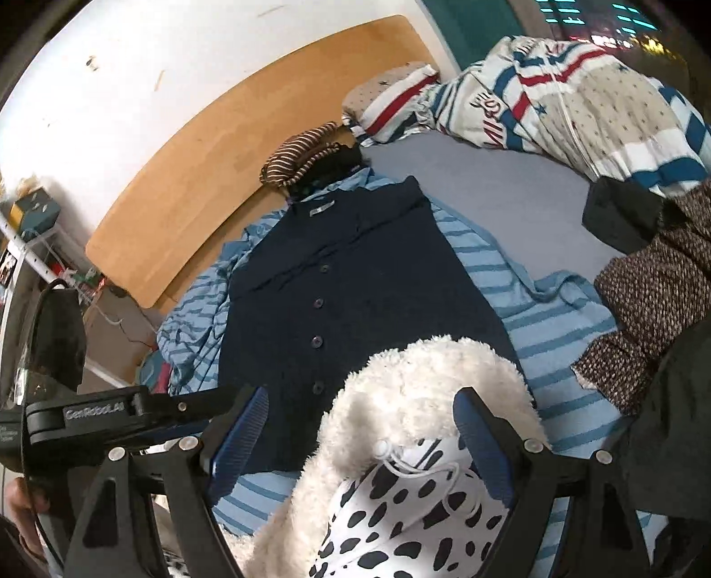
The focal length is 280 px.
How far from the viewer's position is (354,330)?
39.4cm

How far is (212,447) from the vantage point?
6.7 cm

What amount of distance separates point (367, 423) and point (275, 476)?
259 mm

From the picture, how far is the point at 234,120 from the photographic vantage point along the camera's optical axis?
0.692 m

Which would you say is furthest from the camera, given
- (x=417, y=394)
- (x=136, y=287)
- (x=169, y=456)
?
(x=136, y=287)

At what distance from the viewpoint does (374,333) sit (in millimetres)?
372

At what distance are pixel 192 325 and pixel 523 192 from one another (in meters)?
0.814

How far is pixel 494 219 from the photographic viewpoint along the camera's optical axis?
1.346 feet

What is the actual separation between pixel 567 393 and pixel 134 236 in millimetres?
1069

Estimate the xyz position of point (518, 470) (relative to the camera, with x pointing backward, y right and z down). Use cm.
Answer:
(-5.7, 4.8, 5.2)

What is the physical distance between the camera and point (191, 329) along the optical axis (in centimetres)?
62.8

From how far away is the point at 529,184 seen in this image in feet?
1.374

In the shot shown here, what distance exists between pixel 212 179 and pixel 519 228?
832mm

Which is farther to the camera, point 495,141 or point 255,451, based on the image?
point 495,141

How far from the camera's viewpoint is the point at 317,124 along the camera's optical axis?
82.2 cm

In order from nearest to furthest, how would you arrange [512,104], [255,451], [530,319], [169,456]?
[169,456], [530,319], [255,451], [512,104]

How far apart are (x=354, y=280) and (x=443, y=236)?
16.6 cm

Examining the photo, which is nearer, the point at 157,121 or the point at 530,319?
the point at 530,319

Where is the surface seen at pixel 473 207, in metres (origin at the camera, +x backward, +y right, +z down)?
(-0.454, 0.211, -0.151)

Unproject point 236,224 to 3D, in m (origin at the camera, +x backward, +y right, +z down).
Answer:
(-0.848, -0.394, -0.220)

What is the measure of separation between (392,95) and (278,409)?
2.915 ft

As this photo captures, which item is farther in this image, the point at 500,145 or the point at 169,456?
the point at 500,145

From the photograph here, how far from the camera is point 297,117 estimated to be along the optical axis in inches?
30.71
